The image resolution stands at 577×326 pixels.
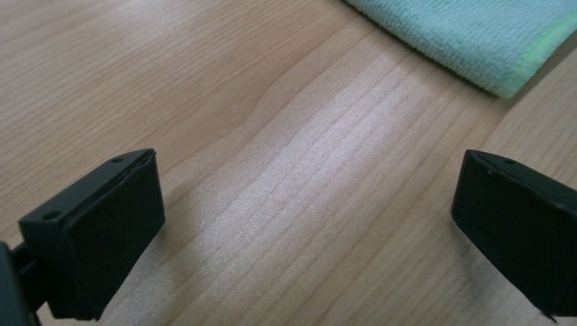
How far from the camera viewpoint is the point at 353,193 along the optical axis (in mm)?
103

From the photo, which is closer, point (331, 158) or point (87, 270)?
point (87, 270)

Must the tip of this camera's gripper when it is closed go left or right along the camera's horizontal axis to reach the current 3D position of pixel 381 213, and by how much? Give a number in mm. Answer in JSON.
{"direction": "right", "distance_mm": 27}

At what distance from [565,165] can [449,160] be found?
4.2 centimetres

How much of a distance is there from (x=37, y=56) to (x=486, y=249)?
0.182 m

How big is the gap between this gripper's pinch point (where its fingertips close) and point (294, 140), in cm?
0.6

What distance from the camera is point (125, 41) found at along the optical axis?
0.429 feet

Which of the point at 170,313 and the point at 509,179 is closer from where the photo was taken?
the point at 509,179

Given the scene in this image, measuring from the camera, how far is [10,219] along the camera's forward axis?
10.0 cm

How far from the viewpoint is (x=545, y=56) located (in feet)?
0.368

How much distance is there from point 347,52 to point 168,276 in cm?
11.1

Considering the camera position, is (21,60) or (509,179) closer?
(509,179)

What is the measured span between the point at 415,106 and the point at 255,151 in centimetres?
6.6

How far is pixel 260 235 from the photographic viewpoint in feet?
0.319

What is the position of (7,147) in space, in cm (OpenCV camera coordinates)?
(-10.6, -0.6, 11.0)

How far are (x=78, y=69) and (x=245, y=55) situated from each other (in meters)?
0.071

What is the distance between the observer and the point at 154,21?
0.135 meters

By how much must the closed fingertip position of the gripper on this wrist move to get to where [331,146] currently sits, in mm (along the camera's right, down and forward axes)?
(11, -2, 2)

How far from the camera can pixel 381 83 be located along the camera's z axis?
12.1 centimetres

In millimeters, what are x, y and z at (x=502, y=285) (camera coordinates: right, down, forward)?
(67, 38, 91)

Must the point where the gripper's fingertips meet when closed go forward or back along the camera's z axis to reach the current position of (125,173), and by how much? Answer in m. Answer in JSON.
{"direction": "back", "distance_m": 0.037}

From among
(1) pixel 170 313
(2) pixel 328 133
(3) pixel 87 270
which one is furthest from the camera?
(2) pixel 328 133

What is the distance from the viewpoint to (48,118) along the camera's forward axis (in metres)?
0.115

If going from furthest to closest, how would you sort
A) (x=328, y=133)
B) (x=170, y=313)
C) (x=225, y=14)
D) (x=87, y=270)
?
(x=225, y=14), (x=328, y=133), (x=170, y=313), (x=87, y=270)

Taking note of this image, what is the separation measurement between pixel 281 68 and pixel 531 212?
0.097 meters

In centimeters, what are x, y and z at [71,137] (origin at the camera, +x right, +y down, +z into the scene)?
(-8.3, -1.0, 11.2)

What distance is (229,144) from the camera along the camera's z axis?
0.111m
